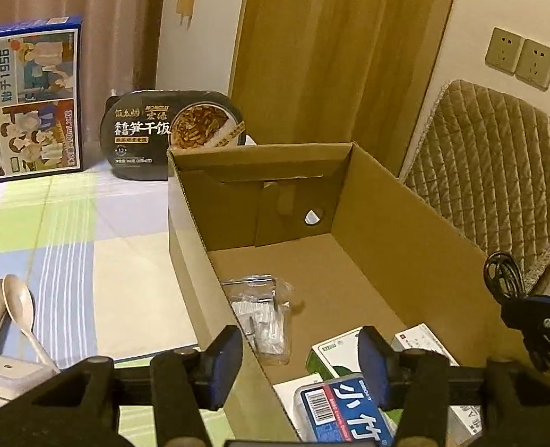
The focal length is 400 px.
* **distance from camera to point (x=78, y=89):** 48.0 cm.
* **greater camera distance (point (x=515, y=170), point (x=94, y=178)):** Point (x=515, y=170).
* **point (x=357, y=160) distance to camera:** 44.0 cm.
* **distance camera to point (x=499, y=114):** 67.9 cm.
